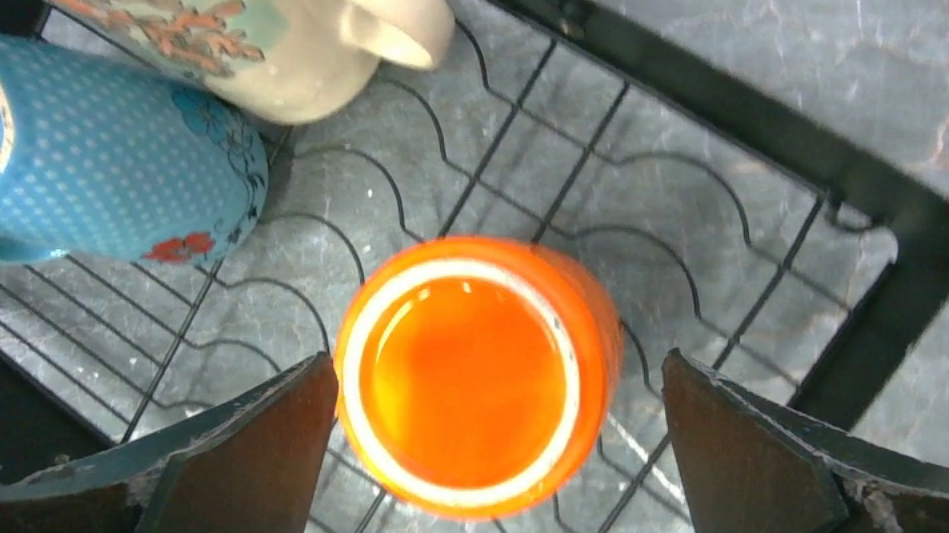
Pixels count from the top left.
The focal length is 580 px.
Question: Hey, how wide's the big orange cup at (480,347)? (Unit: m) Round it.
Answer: Approx. 0.08 m.

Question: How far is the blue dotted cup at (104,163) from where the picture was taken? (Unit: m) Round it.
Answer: Approx. 0.19 m.

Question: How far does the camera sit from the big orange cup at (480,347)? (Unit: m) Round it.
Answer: Approx. 0.16 m.

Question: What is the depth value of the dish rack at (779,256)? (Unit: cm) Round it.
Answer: Approx. 24 cm.

